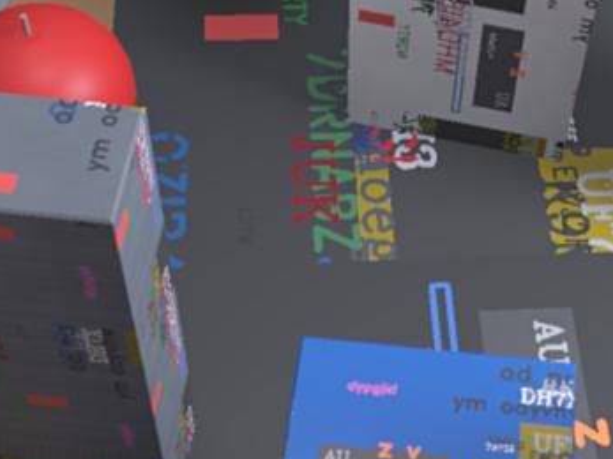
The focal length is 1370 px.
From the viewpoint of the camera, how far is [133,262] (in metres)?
0.372

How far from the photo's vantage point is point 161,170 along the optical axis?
0.578 meters

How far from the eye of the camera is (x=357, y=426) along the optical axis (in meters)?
0.363

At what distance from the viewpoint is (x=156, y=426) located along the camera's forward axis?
433 mm

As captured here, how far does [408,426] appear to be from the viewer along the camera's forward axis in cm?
36.2

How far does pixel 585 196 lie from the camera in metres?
0.568

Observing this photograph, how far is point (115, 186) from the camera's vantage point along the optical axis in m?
0.350

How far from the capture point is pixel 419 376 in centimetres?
37.1

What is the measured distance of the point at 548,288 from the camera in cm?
54.2
